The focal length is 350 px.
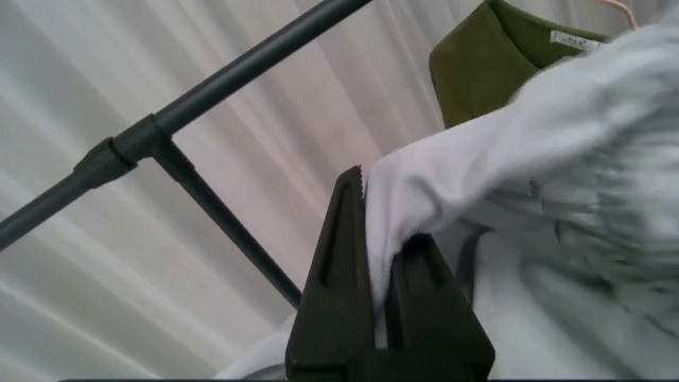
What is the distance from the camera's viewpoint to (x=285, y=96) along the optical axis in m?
0.961

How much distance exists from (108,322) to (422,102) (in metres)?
1.190

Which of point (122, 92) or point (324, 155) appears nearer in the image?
point (122, 92)

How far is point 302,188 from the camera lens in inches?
43.88

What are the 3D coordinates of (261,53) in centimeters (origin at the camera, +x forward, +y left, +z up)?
(38.6, 8.6, 15.8)

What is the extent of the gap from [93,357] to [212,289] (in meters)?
0.399

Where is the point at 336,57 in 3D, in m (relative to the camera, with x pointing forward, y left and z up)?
(0.948, 0.002, 0.375)

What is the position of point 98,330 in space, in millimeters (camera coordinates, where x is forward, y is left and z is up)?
(1018, 721, -414)

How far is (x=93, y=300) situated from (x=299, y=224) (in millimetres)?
649

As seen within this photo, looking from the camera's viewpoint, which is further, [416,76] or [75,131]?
[416,76]

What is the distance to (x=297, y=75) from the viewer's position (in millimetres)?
934

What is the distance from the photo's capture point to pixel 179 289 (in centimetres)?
108.4

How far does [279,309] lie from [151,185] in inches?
23.65

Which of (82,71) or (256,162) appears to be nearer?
(82,71)

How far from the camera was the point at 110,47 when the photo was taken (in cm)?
77.0

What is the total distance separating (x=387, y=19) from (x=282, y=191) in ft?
1.926

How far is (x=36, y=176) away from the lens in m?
0.817

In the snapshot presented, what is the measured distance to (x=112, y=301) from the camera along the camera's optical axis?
1024 millimetres

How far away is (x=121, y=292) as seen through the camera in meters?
1.025

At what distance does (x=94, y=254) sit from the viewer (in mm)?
954

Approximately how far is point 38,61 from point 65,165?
23.8 cm
